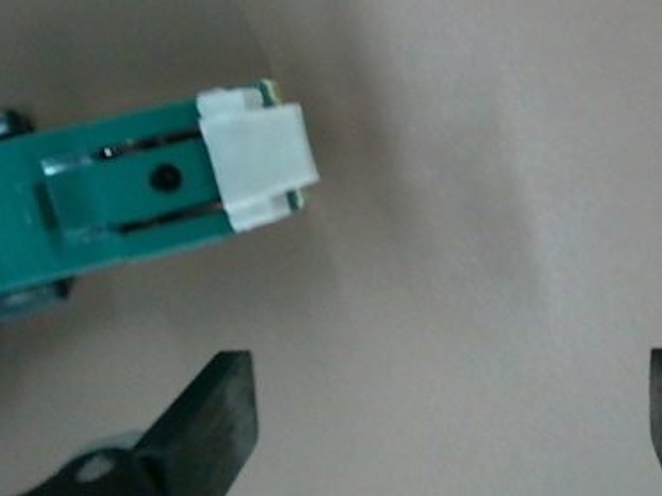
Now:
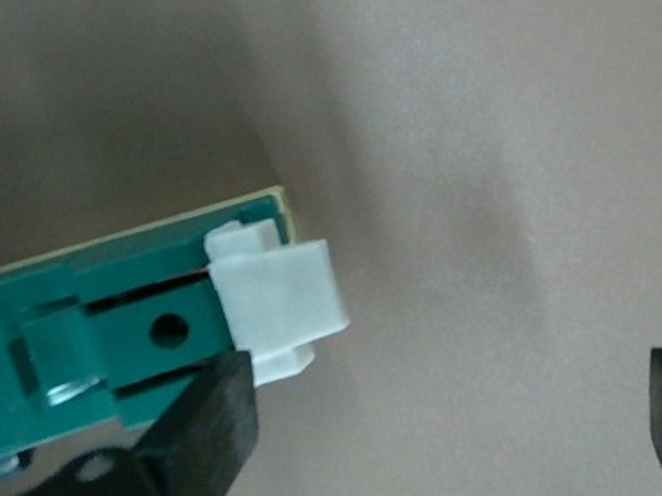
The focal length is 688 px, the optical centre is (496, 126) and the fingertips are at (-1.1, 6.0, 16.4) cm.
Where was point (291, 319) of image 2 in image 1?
[267, 170]
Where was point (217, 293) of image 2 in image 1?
[206, 147]
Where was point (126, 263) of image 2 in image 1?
[133, 121]
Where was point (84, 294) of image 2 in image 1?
[96, 147]
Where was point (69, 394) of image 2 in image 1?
[82, 234]
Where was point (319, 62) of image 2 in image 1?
out of view
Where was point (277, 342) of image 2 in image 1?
[254, 190]
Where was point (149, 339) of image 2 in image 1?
[149, 184]
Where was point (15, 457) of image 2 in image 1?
[37, 286]
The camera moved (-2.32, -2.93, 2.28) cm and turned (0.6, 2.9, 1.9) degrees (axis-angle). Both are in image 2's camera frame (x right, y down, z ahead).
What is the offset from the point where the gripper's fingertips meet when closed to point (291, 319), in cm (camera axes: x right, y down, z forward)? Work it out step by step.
Same point in image 1: (267, 170)
Lens distortion: small
Corrected for the turn = (267, 170) rotated by (-0.6, -2.9, -1.9) degrees = (229, 186)
Shift in y = 186 − 319 = -133 px
Pixels from centre = 186 − 126 = 60 px
Depth = (focal length × move down − pixels from centre × move ahead) ÷ shift = (688 × (-2.93) − 60 × 2.28) ÷ (-133) = (-2015.84 − 136.8) ÷ (-133) = -2152.64 ÷ (-133) = 16.2 cm
Right of the camera = (x − centre x) × depth ÷ focal length = (291 − 496) × 16.2 ÷ 688 = -4.8 cm
Down from the camera = (y − centre y) × depth ÷ focal length = (319 − 126) × 16.2 ÷ 688 = 4.5 cm
Offset = (right, down, depth) − fingertips = (-4.8, 4.5, 16.2) − (-1.1, 6.0, 16.4) = (-3.7, -1.5, -0.2) cm
Would closing now pinch that exact spot? maybe
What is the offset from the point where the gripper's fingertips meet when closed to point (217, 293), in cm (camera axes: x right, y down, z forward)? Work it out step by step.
Same point in image 1: (206, 147)
Lens distortion: small
Corrected for the turn = (206, 147) rotated by (-0.6, -2.9, -1.9) degrees = (165, 165)
Shift in y = 165 − 293 = -128 px
Pixels from centre = 165 − 126 = 39 px
Depth = (focal length × move down − pixels from centre × move ahead) ÷ shift = (688 × (-2.93) − 39 × 2.28) ÷ (-128) = (-2015.84 − 88.92) ÷ (-128) = -2104.76 ÷ (-128) = 16.4 cm
Right of the camera = (x − centre x) × depth ÷ focal length = (217 − 496) × 16.4 ÷ 688 = -6.7 cm
Down from the camera = (y − centre y) × depth ÷ focal length = (293 − 126) × 16.4 ÷ 688 = 4.0 cm
Offset = (right, down, depth) − fingertips = (-6.7, 4.0, 16.4) − (-1.1, 6.0, 16.4) = (-5.6, -2.0, 0.0) cm
Would closing now pinch that exact spot? no
